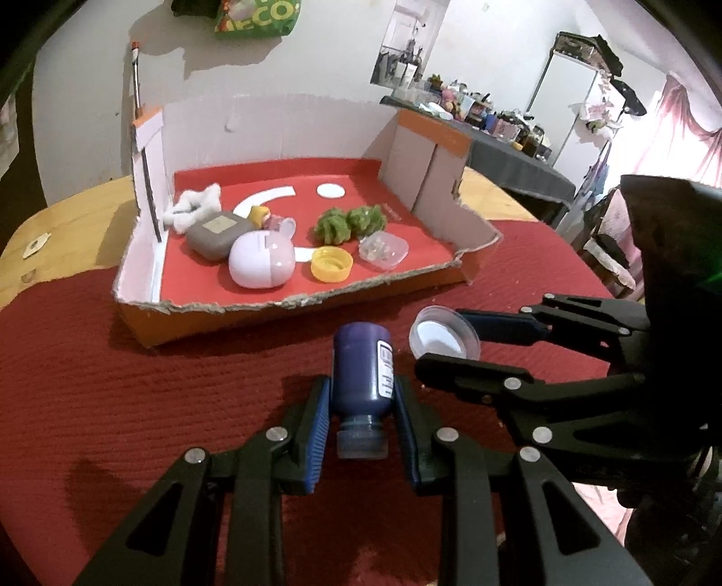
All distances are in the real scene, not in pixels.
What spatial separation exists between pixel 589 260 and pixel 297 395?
8.839 ft

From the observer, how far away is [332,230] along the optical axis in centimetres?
21.9

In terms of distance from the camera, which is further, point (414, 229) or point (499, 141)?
point (499, 141)

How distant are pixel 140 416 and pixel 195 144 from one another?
10.08 inches

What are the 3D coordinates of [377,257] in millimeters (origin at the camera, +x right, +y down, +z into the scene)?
(13, -44, 216)

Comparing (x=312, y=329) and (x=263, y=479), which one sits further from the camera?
(x=312, y=329)

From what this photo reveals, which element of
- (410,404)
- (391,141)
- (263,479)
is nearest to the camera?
(263,479)

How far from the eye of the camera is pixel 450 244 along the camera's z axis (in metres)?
0.259

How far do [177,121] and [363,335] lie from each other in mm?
275

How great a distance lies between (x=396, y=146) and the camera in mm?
301

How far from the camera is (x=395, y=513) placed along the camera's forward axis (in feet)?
0.377

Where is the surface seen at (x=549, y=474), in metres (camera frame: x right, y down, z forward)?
(0.052, 0.045, 0.054)

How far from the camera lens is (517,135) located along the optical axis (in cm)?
118.2

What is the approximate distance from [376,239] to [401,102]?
125.0cm

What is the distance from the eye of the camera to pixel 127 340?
13.1cm

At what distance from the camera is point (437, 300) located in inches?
8.66

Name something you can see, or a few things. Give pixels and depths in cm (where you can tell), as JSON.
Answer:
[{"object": "dark blue bottle", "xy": [363, 365], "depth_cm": 10.9}, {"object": "cardboard tray", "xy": [289, 311]}]

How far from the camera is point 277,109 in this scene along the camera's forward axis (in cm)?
22.6
